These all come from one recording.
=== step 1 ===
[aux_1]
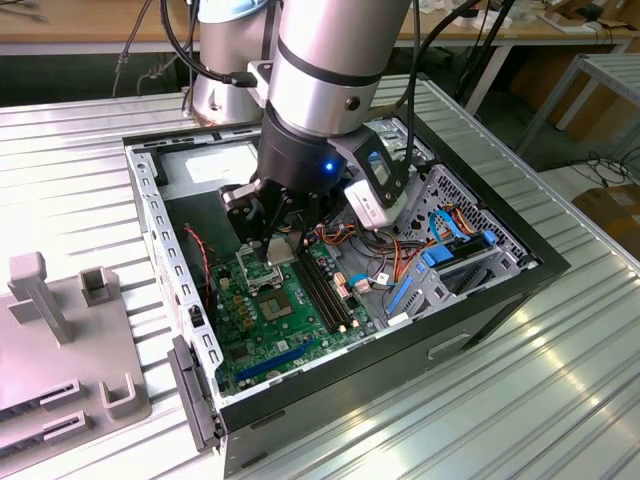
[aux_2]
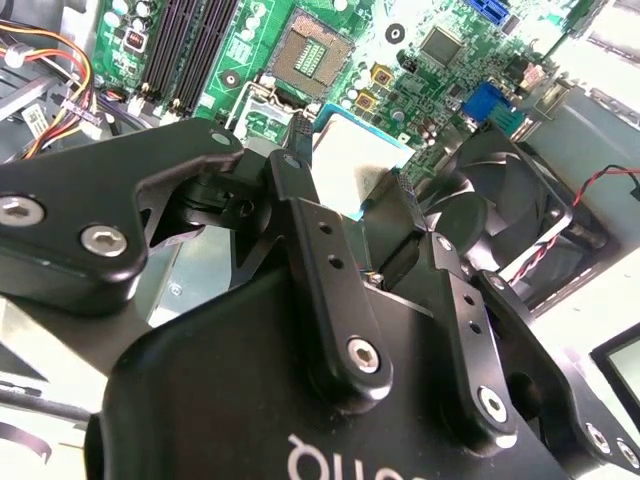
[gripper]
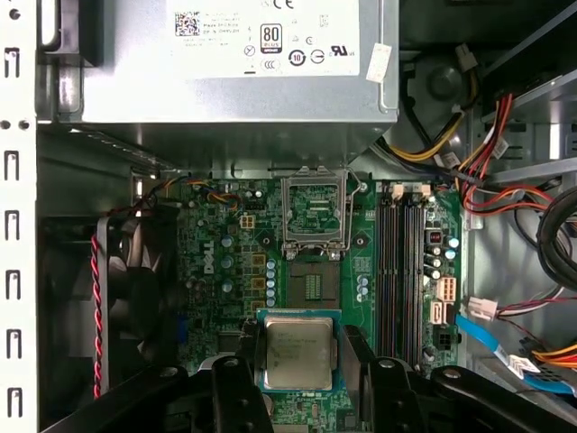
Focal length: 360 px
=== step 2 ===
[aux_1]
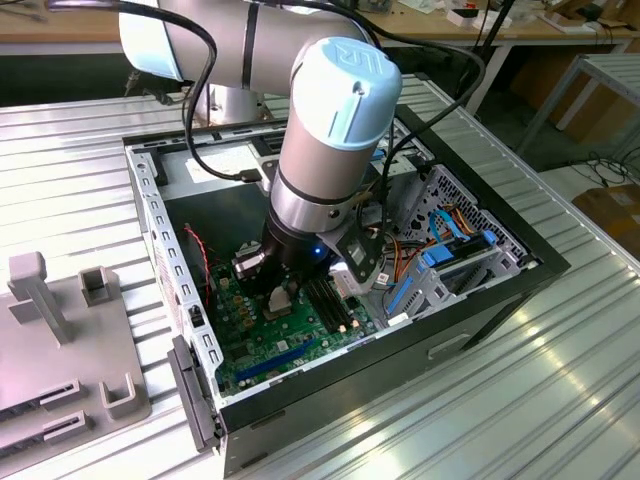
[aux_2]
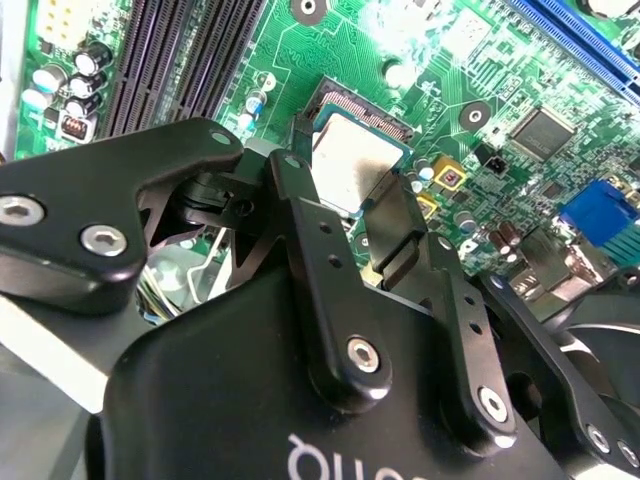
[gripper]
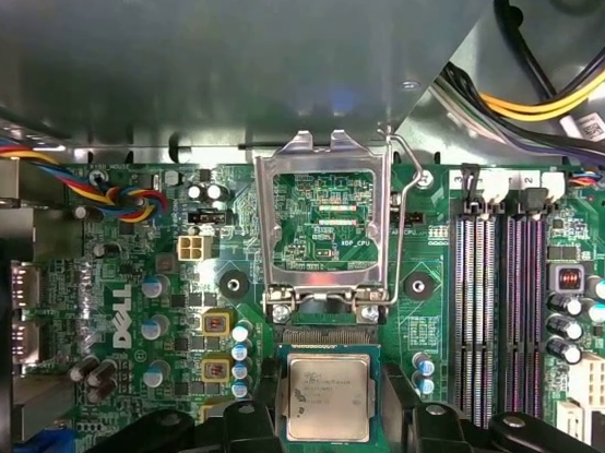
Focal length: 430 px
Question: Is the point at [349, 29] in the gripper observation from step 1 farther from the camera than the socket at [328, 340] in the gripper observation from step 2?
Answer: No

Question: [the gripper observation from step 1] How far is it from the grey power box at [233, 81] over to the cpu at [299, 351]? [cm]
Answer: 11.8cm

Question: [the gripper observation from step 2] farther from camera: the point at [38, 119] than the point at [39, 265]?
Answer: No

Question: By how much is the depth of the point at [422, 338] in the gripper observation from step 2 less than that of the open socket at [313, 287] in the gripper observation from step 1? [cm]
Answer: 11.3cm

